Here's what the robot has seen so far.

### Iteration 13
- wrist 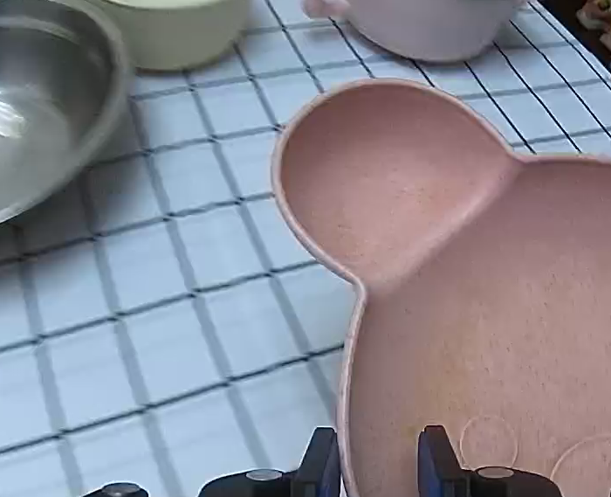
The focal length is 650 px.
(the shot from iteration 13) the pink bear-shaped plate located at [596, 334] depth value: 0.182 m.
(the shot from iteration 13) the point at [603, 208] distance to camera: 0.189 m.

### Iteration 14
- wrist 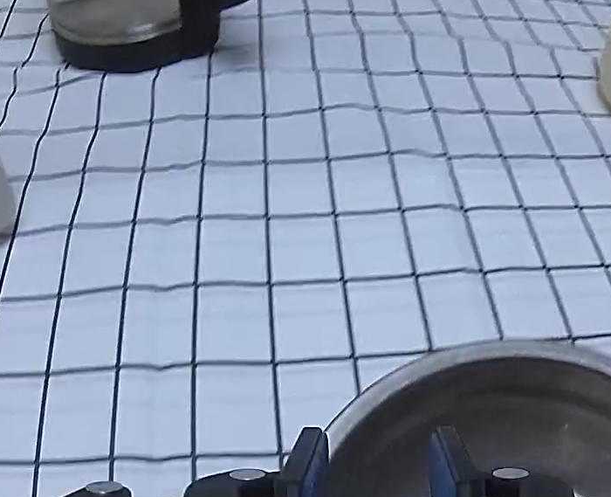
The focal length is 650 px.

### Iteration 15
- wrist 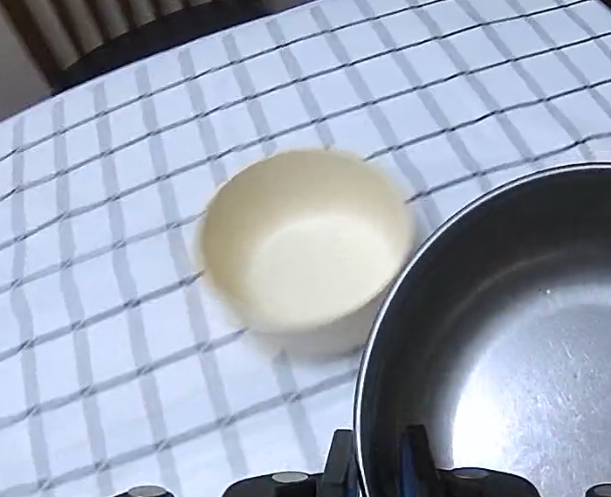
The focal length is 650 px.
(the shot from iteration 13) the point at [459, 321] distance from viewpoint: 0.176 m.
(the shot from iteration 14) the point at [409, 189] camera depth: 0.391 m.

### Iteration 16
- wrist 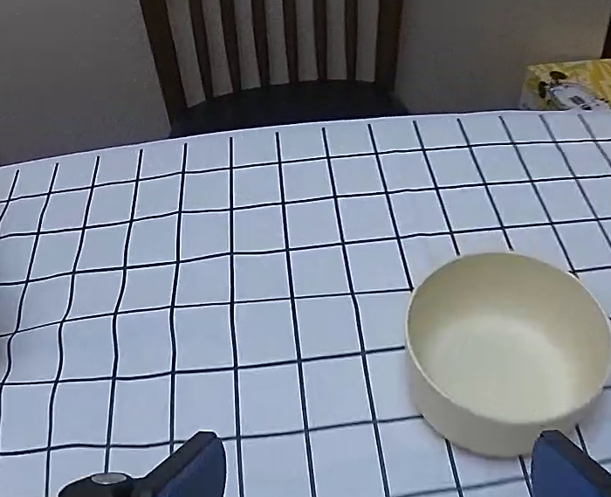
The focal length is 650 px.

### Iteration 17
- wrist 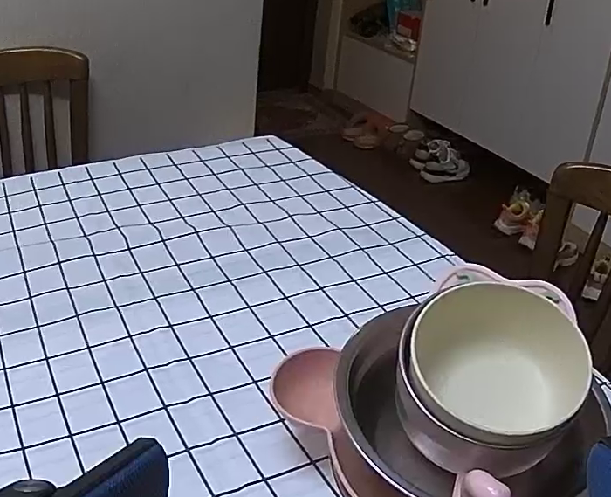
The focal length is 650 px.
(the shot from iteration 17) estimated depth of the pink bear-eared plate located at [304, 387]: 0.456 m.
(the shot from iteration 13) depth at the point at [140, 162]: 0.351 m.
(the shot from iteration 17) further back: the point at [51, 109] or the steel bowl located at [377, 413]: The point at [51, 109].
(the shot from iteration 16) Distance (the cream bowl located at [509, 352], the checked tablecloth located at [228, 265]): 0.196 m.
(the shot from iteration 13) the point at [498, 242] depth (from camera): 0.185 m.
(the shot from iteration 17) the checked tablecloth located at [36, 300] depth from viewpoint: 0.596 m.
